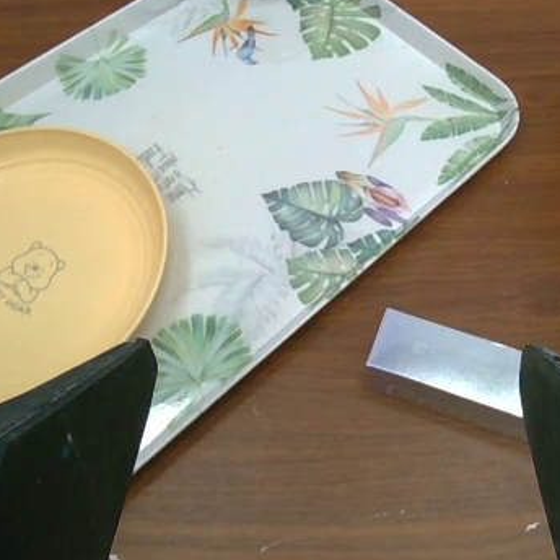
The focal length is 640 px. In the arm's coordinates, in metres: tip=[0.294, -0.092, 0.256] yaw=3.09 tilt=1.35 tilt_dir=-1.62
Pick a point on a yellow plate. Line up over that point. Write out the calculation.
Yellow plate: at (10, 264)
Going straight down, the gripper lands at: (353, 505)
Error right in the image ~ -0.227 m
Error up in the image ~ 0.145 m
Image right, in the arm's axes = (cos(yaw), sin(yaw)) = (cos(3.09), sin(3.09)) = (-0.999, 0.052)
Image up, in the arm's axes = (-sin(yaw), cos(yaw)) = (-0.052, -0.999)
Move = error right * image right + error up * image up = -0.227 * (-0.999, 0.052) + 0.145 * (-0.052, -0.999) = (0.219, -0.157) m
New position = tip + move = (0.294, -0.092) + (0.219, -0.157) = (0.513, -0.249) m
Distance to move = sqrt(0.219**2 + (-0.157)**2) = 0.269 m
Lined up already (within 0.02 m)? 0.269 >= 0.02, so no
